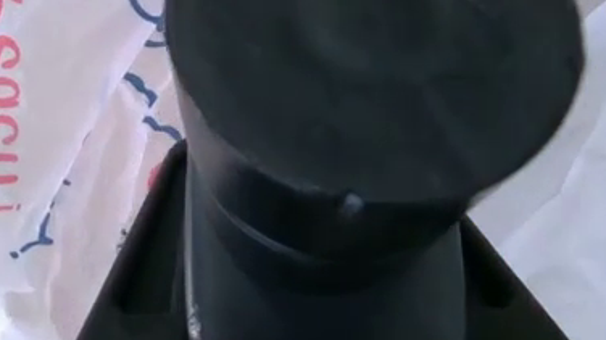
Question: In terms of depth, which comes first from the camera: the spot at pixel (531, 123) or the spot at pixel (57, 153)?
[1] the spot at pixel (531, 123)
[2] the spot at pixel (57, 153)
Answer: [1] the spot at pixel (531, 123)

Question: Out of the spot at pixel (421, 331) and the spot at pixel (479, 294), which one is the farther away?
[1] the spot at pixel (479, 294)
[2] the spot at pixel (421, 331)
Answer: [1] the spot at pixel (479, 294)

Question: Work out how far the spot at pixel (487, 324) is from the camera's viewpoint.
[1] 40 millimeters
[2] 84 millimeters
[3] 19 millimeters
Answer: [2] 84 millimeters

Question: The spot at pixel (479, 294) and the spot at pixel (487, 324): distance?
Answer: 7 millimeters

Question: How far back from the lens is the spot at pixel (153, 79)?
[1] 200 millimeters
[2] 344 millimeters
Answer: [1] 200 millimeters

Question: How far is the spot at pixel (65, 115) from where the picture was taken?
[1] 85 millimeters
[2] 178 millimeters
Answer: [2] 178 millimeters

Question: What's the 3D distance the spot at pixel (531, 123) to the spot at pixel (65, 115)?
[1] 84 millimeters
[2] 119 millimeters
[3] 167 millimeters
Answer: [3] 167 millimeters

